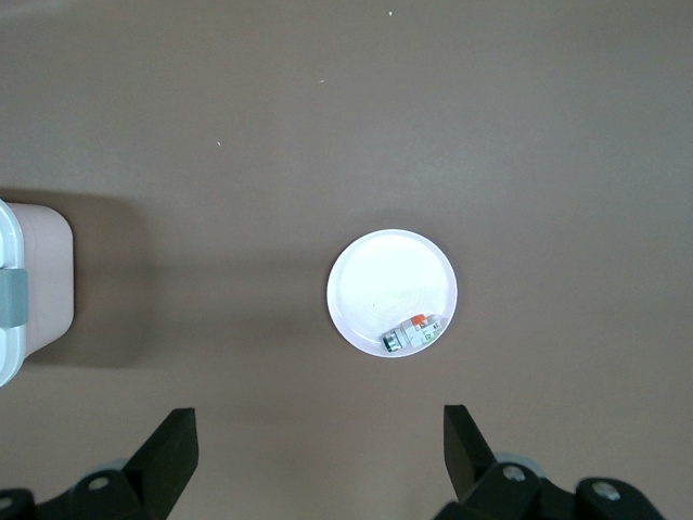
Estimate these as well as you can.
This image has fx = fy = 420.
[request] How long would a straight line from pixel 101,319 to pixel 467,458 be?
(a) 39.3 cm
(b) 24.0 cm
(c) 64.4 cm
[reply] c
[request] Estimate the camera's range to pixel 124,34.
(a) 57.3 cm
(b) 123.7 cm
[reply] a
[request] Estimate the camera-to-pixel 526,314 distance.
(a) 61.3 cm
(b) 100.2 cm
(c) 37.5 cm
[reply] a
